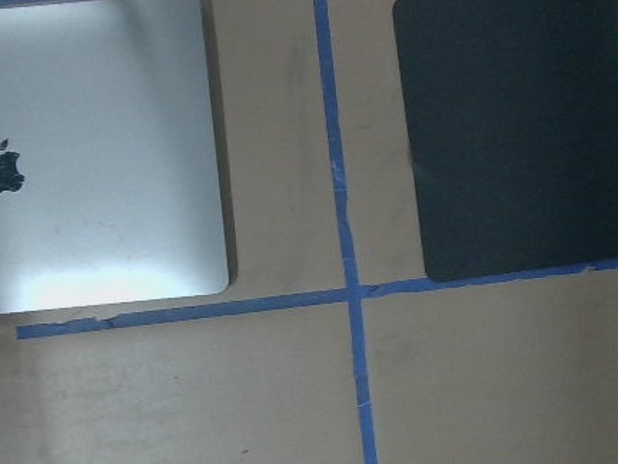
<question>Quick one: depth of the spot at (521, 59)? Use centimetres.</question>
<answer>47.8 cm</answer>
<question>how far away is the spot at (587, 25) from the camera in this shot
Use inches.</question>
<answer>18.7 in</answer>
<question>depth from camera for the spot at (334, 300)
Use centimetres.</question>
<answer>49.1 cm</answer>
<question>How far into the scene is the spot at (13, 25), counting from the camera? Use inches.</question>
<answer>19.5 in</answer>
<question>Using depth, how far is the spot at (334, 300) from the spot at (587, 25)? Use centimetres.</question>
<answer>27.3 cm</answer>
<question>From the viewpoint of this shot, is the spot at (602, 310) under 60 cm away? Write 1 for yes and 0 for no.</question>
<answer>1</answer>
